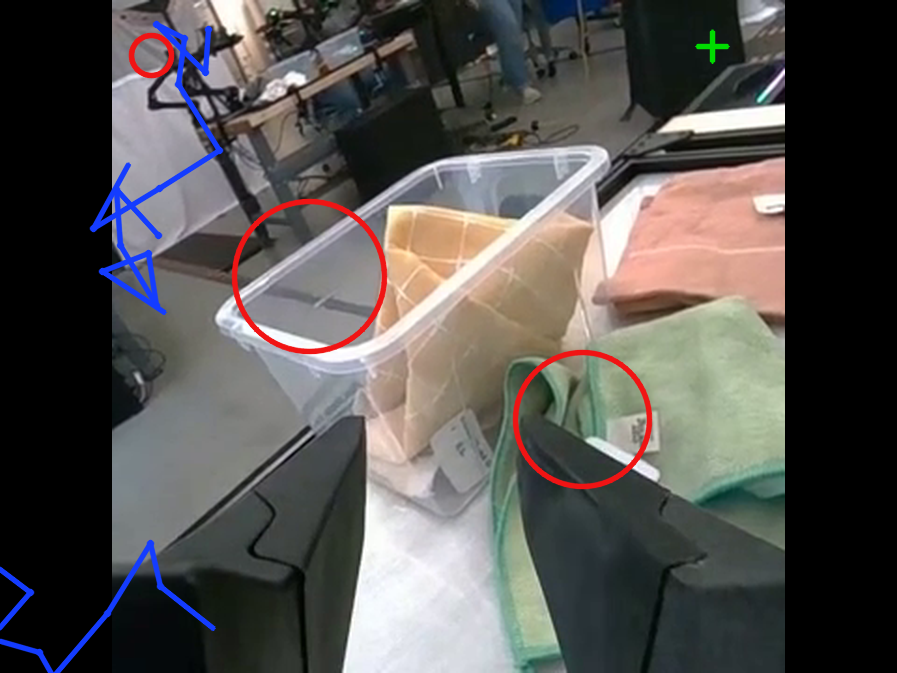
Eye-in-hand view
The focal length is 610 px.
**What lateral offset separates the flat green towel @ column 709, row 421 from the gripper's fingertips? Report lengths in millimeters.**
162 mm to the right

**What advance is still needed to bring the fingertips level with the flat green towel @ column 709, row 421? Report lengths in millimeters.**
199 mm

